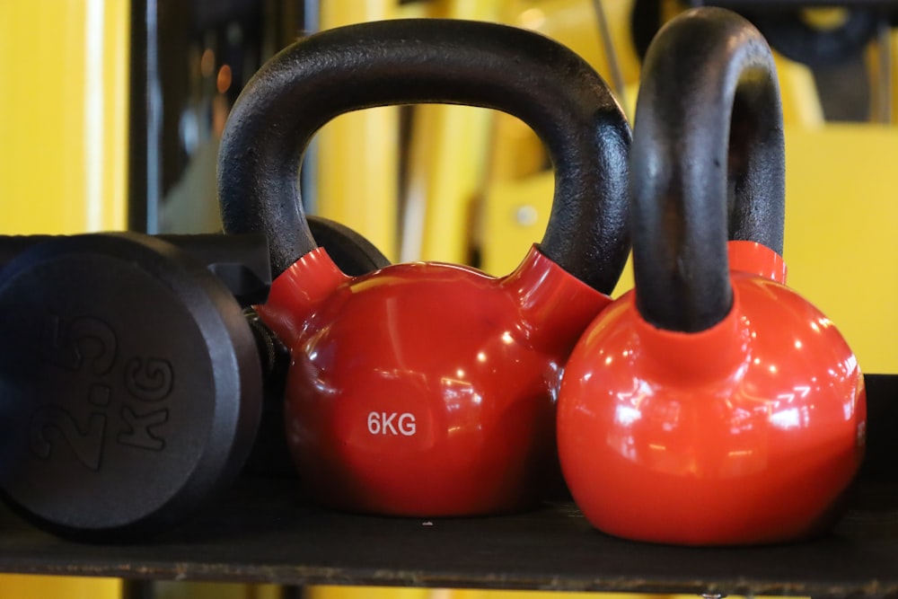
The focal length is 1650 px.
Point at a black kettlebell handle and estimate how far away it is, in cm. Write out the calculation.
Location: (430, 80)
Edges: (233, 112), (628, 141)
Span in the image = √((628 - 233)² + (141 - 112)²) = 396 px
Physical span ≈ 16.9 cm
Distance from the camera = focal length × physical span / span in the image = 1650 × 16.9 / 396 = 70.4 cm
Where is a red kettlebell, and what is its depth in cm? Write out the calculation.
Location: (708, 328)
Edges: (708, 8), (712, 543)
Span in the image = √((712 - 708)² + (543 - 8)²) = 535 px
Physical span ≈ 19.5 cm
Distance from the camera = focal length × physical span / span in the image = 1650 × 19.5 / 535 = 60.1 cm
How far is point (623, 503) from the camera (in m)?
0.610
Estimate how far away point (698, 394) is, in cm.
59.5
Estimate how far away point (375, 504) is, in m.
0.669
